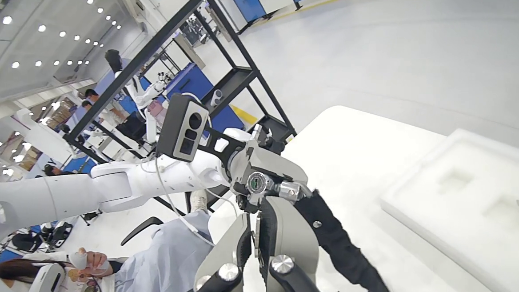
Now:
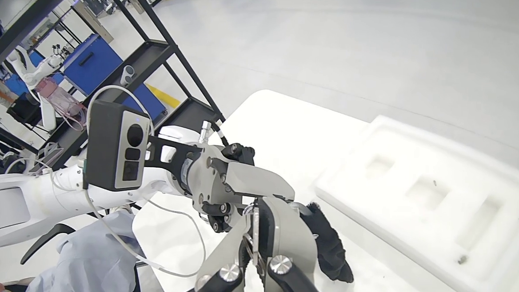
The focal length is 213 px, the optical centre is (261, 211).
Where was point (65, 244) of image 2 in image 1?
[157, 231]
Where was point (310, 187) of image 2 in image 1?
[375, 200]
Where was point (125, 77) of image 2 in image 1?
[215, 99]
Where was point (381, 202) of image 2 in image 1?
[452, 219]
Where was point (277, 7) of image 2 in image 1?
[356, 24]
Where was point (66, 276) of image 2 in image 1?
[155, 257]
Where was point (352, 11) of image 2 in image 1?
[437, 21]
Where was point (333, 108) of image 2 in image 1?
[411, 122]
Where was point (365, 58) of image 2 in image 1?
[451, 68]
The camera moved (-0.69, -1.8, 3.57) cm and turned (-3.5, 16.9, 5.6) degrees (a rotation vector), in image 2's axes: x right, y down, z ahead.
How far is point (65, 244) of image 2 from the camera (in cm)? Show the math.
In image 1: (157, 231)
Lens distortion: too large to triangulate
Estimated depth ≈ 54.4 cm
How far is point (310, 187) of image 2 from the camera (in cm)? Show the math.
In image 1: (375, 200)
Lens distortion: small
With the camera's turn undone = (375, 200) rotated by (3.5, -16.9, -5.6) degrees = (302, 181)
Disparity in x = 302 − 310 = -8 px, too small to triangulate
Estimated depth ≈ 46.4 cm
